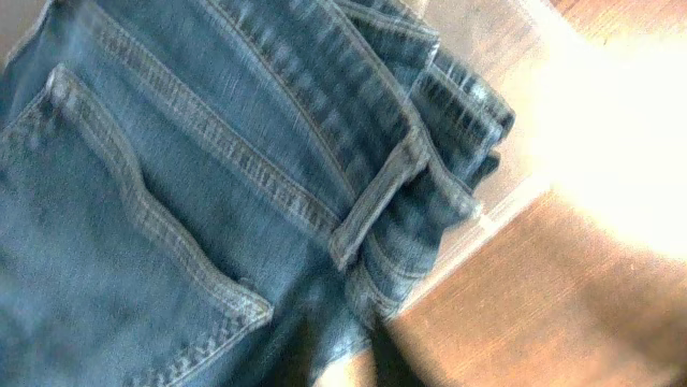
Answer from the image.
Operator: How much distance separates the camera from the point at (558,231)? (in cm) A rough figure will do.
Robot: The depth is 28 cm.
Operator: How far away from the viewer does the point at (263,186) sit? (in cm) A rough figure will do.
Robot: It's 16 cm away.
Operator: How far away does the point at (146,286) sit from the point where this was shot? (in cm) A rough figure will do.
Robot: Depth: 16 cm.
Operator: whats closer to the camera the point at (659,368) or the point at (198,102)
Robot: the point at (198,102)
